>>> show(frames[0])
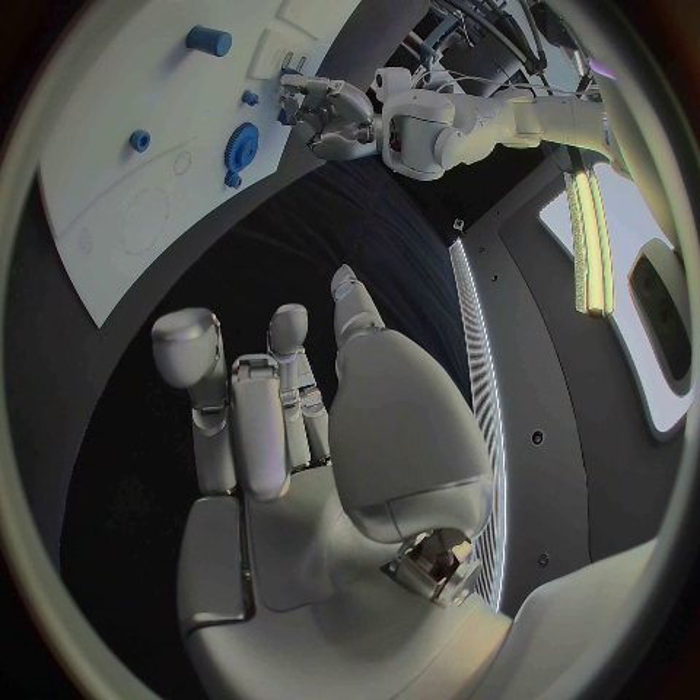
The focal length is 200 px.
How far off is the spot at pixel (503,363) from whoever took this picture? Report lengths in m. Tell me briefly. Roughly 1.32 meters from the viewpoint.
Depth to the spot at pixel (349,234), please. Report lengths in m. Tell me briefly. It's about 1.24 meters away.
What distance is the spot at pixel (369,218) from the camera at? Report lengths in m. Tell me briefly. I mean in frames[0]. Depth: 1.47 meters.
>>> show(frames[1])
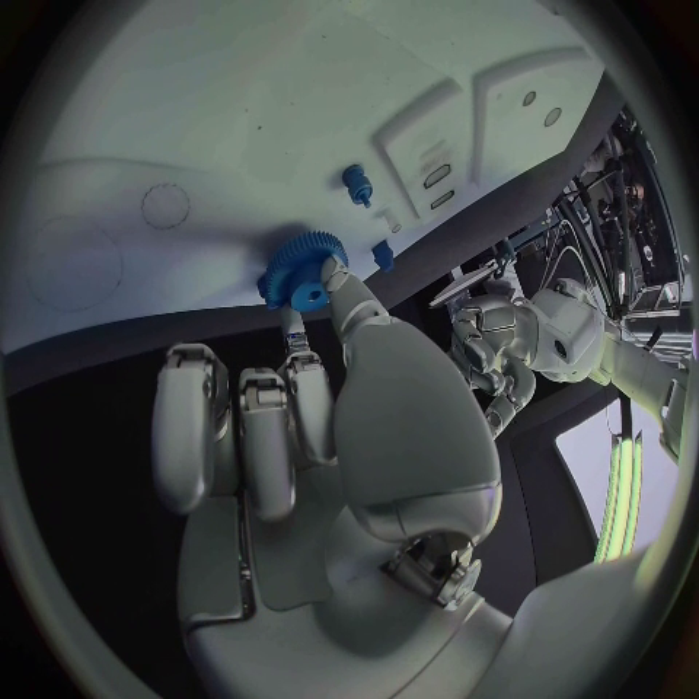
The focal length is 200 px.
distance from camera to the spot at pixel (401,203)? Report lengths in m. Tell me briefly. About 0.15 meters from the camera.
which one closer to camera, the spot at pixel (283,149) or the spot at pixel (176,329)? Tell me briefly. I'd say the spot at pixel (283,149).
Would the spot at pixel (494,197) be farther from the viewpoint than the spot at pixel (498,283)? No
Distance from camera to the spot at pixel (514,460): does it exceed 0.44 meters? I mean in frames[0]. Yes
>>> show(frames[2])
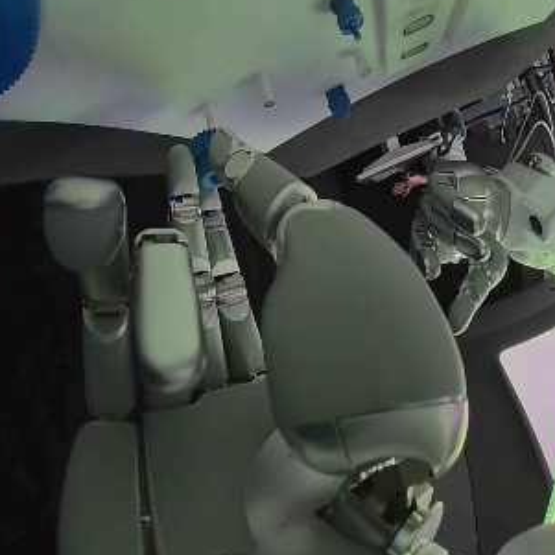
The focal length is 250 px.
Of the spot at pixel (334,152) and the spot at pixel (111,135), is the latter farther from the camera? No
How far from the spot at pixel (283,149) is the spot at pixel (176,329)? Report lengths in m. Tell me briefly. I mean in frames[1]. That's roughly 0.18 meters.
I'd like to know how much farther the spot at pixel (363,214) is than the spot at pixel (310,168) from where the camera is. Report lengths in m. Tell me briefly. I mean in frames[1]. Looks like 0.06 meters.
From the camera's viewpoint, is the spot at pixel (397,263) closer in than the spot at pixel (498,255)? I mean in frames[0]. Yes
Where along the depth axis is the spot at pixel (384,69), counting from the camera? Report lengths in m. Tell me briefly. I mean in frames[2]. 0.18 meters, roughly.
